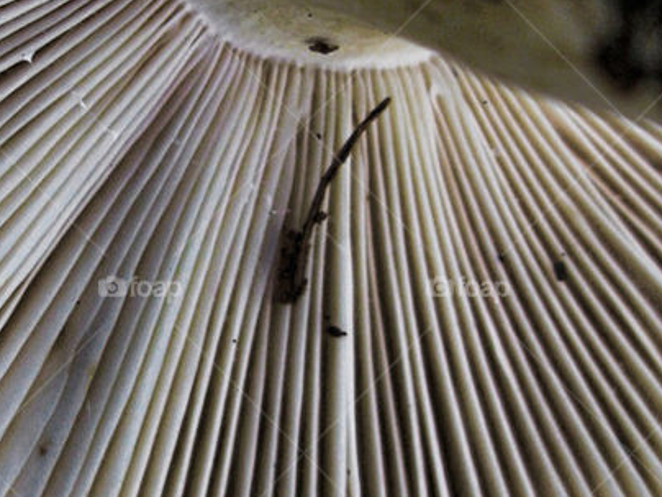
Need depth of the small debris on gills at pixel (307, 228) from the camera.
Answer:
12.6cm.
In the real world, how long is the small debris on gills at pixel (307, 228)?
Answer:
1.3cm.
